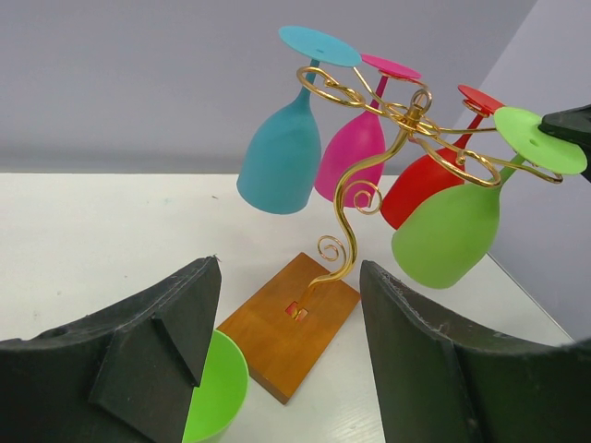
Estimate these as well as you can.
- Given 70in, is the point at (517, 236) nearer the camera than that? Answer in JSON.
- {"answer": true}
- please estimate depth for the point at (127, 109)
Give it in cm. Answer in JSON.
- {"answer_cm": 59.3}
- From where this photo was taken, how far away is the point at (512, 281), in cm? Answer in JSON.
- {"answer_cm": 77.7}
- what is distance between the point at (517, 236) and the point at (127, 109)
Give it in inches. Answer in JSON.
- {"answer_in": 33.4}
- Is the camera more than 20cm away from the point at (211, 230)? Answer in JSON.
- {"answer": true}
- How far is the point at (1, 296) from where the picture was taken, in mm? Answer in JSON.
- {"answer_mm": 405}
